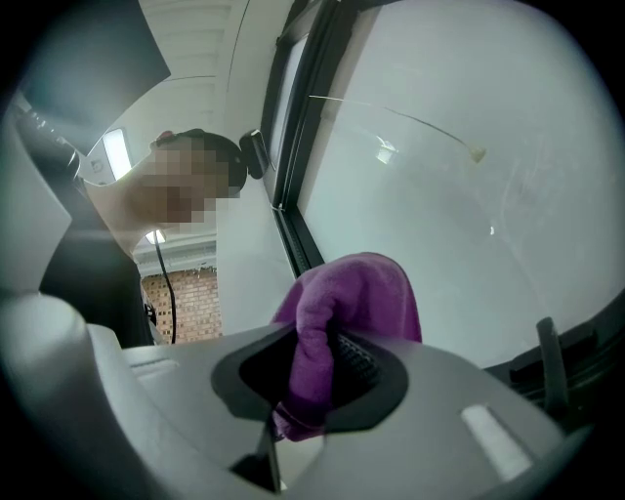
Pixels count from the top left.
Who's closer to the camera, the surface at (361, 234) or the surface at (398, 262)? The surface at (398, 262)
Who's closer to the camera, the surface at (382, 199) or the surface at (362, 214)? The surface at (382, 199)
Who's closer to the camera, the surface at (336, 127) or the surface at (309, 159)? The surface at (336, 127)
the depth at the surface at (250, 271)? Around 52.4 cm
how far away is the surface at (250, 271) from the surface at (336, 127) Around 54.9 cm
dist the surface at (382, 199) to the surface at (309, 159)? Around 33.6 cm
